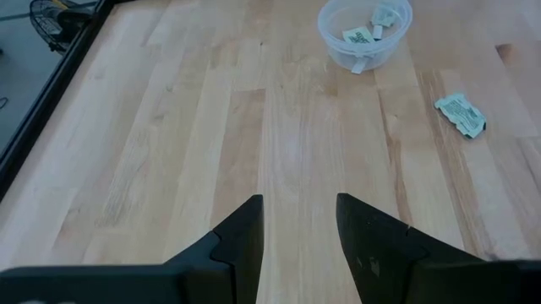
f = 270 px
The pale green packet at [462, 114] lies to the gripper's right.
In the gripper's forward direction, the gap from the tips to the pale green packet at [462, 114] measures 19cm.
